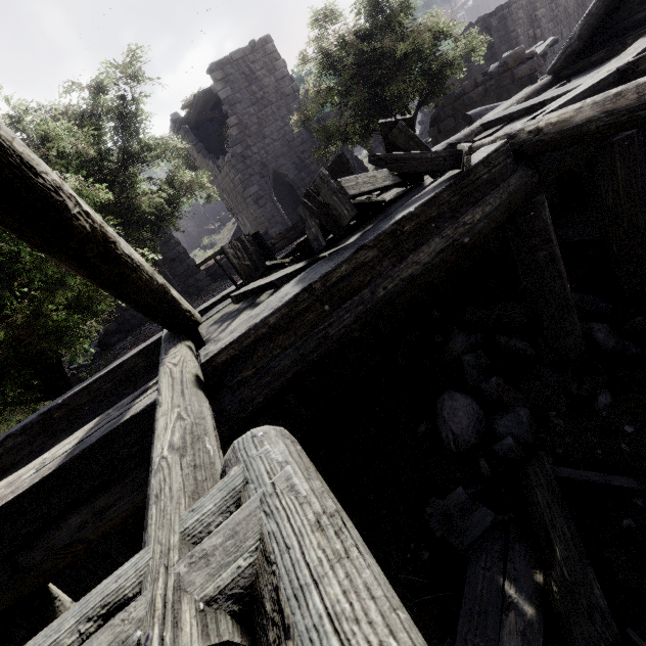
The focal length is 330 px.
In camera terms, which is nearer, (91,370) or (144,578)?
(144,578)

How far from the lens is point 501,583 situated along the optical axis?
3.75 meters

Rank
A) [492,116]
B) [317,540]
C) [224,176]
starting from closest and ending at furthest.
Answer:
[317,540], [492,116], [224,176]

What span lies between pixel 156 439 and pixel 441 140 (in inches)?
658

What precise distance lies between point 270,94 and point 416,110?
28.7 ft

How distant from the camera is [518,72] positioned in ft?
35.6

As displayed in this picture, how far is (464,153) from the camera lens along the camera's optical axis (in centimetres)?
362

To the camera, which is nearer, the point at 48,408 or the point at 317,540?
the point at 317,540

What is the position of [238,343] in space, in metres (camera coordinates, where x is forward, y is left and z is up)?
(2.97, 0.77, -0.19)

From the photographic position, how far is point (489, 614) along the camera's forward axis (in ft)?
11.5

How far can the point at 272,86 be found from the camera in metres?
18.1

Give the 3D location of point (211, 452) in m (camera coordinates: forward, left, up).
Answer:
(1.89, 0.64, -0.74)

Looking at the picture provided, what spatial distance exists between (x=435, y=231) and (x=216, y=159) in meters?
20.1

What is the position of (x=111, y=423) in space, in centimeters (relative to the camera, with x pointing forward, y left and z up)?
(281, 181, -86)

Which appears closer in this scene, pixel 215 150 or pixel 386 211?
pixel 386 211

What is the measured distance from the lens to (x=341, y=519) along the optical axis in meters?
1.05

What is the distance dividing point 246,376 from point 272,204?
1780cm

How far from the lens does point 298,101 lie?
18.9 metres

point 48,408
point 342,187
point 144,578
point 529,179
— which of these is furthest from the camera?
point 48,408

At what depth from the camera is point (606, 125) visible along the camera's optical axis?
3.21m

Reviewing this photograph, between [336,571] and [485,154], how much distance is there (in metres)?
4.38

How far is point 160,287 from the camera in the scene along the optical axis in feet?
11.4

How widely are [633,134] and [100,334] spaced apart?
63.8 ft
